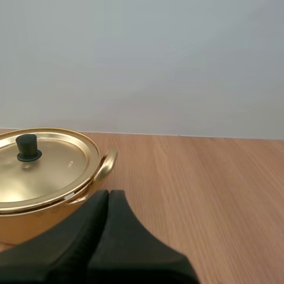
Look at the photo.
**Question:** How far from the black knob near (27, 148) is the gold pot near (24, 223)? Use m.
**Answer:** Just about 0.082 metres.

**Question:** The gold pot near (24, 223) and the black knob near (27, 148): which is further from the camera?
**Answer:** the black knob

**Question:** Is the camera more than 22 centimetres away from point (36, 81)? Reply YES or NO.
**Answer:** YES

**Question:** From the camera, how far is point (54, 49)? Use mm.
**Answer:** Roughly 411 millimetres.

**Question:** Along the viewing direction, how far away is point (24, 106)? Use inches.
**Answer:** Roughly 18.2 inches from the viewpoint.

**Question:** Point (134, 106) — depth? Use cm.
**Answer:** 47.4 centimetres.

